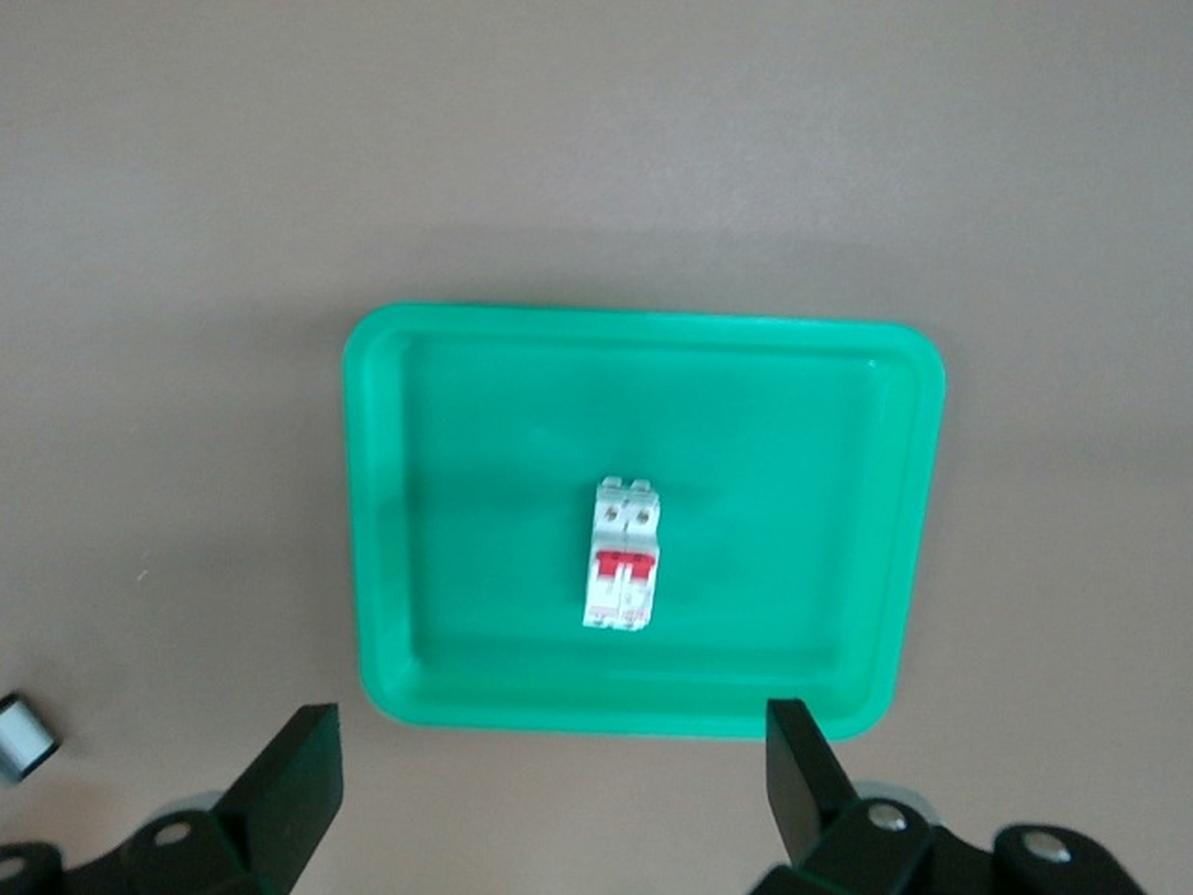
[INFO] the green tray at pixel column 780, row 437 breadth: 332 mm.
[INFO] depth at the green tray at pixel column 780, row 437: 432 mm.
